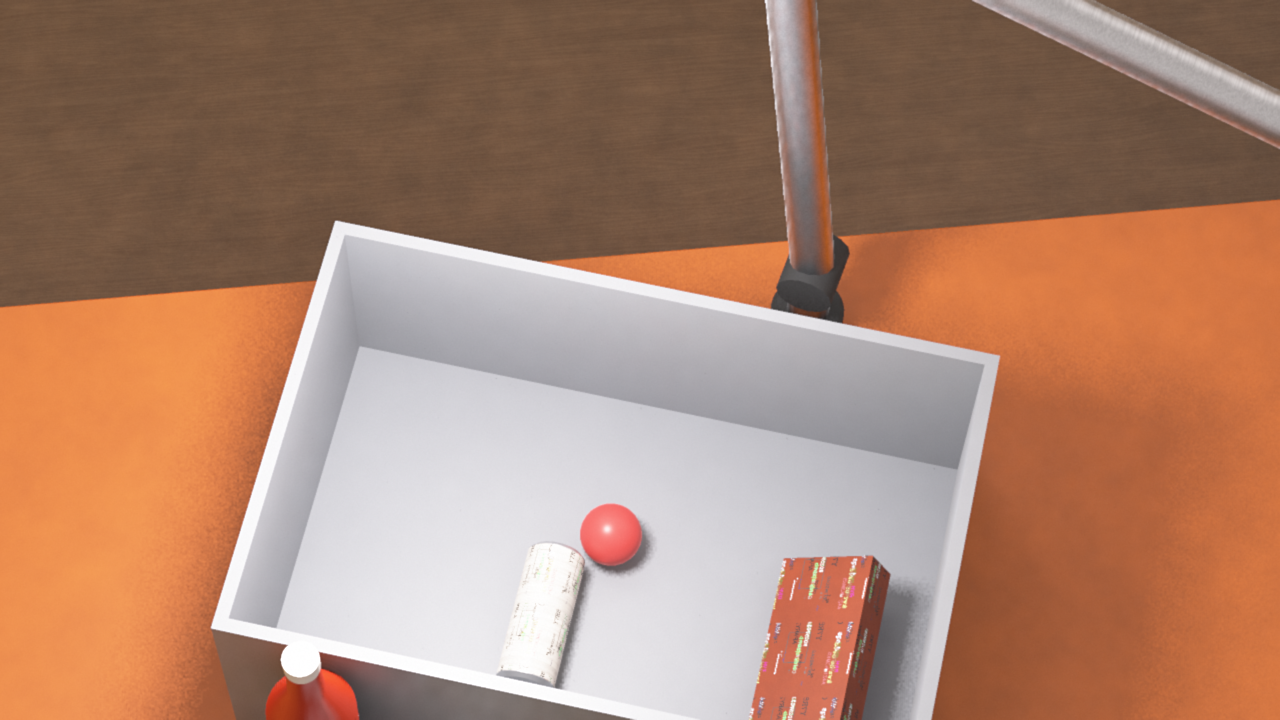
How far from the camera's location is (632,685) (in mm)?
2817

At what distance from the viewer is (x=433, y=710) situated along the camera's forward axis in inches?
104.74

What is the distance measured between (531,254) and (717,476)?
876mm

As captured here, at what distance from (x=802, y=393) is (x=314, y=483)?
0.457m

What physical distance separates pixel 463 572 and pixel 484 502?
0.239 ft

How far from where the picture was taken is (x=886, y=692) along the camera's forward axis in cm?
281.9

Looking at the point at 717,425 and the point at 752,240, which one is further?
the point at 752,240

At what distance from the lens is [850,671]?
274.4 cm

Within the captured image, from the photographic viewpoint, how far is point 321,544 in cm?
287.4

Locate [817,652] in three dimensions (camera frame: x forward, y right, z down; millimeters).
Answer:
(2770, 157, 259)

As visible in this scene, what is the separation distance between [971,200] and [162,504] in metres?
1.265

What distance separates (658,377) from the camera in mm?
2888

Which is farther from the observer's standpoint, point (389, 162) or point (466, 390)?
point (389, 162)

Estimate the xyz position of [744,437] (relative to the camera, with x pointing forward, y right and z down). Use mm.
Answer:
(2932, 98, 73)

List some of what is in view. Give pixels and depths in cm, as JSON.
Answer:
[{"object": "ball", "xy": [610, 534], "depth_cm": 282.5}]

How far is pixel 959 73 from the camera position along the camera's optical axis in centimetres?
386.0

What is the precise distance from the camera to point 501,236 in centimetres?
374.3
